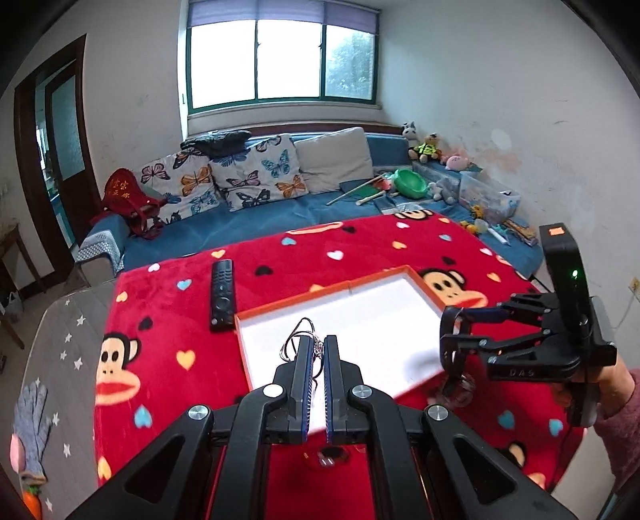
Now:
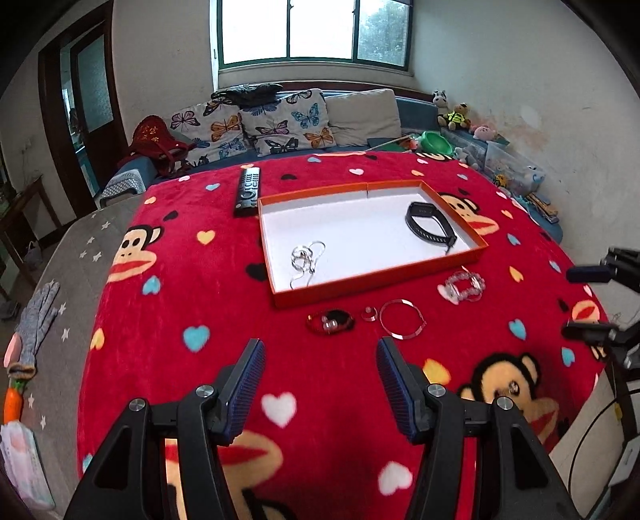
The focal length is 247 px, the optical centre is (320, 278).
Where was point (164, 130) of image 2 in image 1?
[134, 185]
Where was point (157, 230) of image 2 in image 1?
[134, 343]
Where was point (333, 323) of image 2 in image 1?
[329, 460]
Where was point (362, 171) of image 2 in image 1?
[341, 253]
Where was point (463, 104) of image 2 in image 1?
[433, 134]
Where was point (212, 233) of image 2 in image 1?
[192, 354]
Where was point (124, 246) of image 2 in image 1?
[104, 360]
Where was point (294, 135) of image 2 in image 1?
[266, 186]
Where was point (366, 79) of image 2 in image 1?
[335, 117]
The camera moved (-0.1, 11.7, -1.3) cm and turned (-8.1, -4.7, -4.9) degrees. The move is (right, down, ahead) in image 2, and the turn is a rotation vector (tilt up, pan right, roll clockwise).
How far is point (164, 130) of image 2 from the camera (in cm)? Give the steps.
Same point in image 1: (134, 185)
Lens distortion: too large to triangulate
Depth ≈ 111.9 cm
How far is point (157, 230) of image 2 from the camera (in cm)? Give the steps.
Same point in image 1: (134, 343)
Lens distortion: too large to triangulate
Depth ≈ 35.1 cm
